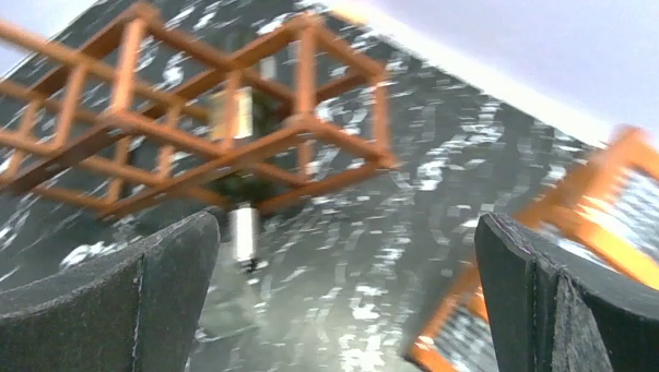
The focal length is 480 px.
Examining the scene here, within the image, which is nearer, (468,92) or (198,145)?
(198,145)

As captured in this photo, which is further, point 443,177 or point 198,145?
point 443,177

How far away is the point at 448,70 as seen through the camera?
2.364 ft

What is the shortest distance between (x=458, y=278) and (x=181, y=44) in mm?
415

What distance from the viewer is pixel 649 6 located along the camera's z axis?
505 mm

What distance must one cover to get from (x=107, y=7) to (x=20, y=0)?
0.108 metres

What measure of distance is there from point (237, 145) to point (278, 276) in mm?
183

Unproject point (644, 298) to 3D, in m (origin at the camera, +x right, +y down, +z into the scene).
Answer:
(0.052, 0.019, 0.074)

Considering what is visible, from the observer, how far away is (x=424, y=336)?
52.1cm

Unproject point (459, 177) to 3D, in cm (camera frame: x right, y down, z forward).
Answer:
(18.2, -1.2, 64.7)

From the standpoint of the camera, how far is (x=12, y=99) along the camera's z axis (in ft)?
2.175

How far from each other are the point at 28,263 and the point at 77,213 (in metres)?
0.073

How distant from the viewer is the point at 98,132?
400 mm

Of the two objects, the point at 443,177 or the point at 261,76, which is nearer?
the point at 261,76

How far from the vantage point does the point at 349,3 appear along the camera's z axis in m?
0.751

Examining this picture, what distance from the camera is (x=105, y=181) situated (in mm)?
623

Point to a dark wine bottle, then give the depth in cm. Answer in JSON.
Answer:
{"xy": [243, 232], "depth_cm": 53.8}

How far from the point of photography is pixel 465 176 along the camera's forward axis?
2.125 feet
